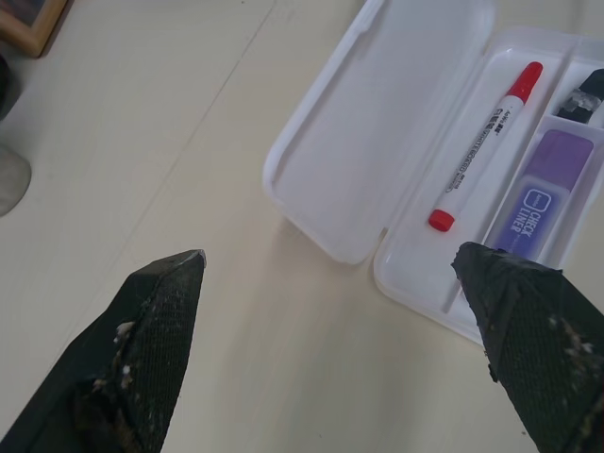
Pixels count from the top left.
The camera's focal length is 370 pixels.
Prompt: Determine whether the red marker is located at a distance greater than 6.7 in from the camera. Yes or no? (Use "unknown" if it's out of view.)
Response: yes

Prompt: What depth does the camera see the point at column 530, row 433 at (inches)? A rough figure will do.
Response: around 3 in

